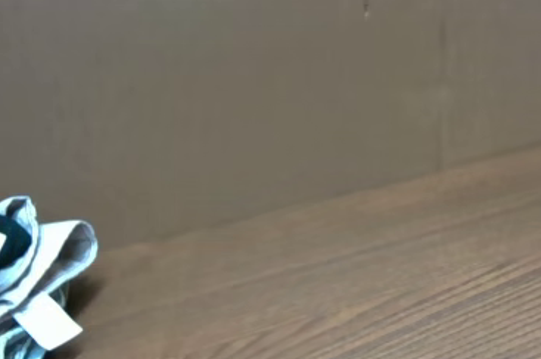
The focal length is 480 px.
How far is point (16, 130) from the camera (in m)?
0.50
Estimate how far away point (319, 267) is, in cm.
49.3
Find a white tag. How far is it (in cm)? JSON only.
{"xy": [43, 320], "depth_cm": 39.5}
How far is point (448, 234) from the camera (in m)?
0.52
